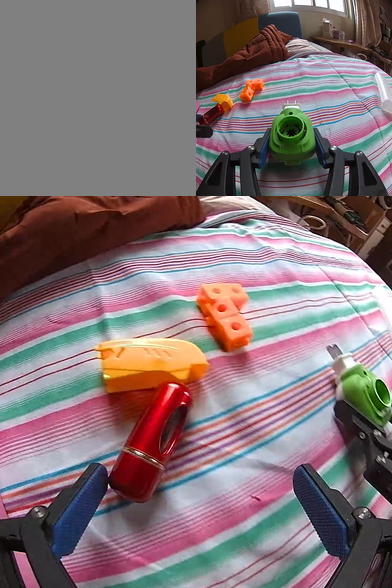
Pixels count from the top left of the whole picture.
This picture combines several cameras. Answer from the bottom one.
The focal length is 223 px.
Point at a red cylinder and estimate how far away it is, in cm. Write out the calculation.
Location: (151, 443)
Endpoints: (131, 431), (172, 451)
Size in pixels = √((172 - 131)² + (451 - 431)²) = 46 px
Physical size ≈ 2.5 cm
Distance = focal length · physical size / size in pixels = 223 · 2.5 / 46 = 12.1 cm
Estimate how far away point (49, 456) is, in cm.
11.5
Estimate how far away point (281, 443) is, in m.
0.151
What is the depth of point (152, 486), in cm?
10.7
